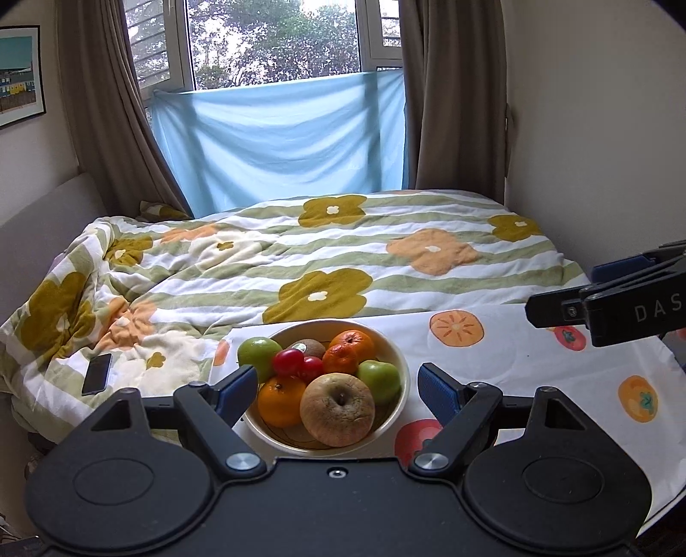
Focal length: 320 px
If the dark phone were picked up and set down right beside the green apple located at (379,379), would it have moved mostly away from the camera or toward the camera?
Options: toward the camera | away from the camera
toward the camera
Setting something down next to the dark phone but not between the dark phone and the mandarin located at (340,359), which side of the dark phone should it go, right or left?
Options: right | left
left
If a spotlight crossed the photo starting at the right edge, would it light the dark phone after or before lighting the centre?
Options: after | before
after
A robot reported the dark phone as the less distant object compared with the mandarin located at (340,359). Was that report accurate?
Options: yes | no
no
